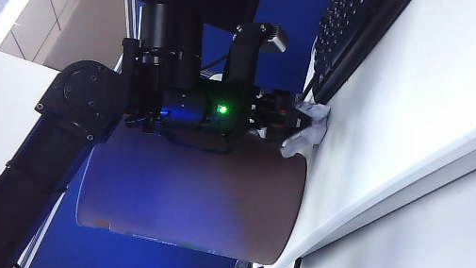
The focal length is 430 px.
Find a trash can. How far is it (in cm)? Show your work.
Location: (190, 192)
Edge pixels: (89, 163), (298, 209)
Size in the image = √((298 - 89)² + (209 - 163)²) = 214 px
Real size ≈ 25.2 cm
Distance = focal length × real size / size in the image = 430 × 25.2 / 214 = 50.6 cm
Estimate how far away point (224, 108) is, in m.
0.437
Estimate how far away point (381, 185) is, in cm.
34.0
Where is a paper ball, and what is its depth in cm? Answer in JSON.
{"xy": [307, 129], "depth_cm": 52.6}
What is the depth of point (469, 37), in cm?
27.8
